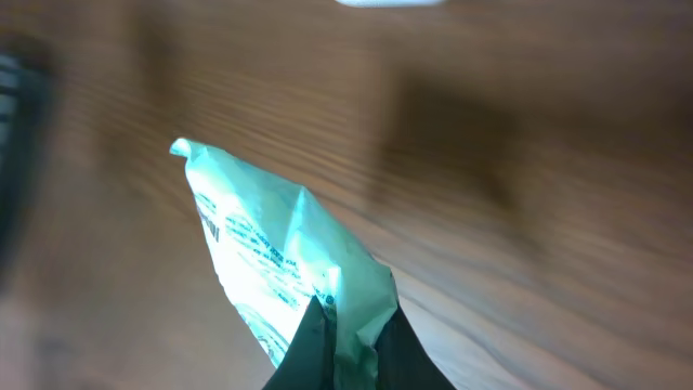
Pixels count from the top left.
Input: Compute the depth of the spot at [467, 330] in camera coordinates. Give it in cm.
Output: 19.7 cm
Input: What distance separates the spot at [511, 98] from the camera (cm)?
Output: 19.3 cm
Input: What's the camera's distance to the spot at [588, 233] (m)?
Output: 0.174 m
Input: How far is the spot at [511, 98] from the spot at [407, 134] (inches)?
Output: 2.4 in
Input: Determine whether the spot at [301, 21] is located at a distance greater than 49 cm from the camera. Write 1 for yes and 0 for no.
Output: 0
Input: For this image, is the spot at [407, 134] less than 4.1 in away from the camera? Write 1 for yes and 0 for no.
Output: 0
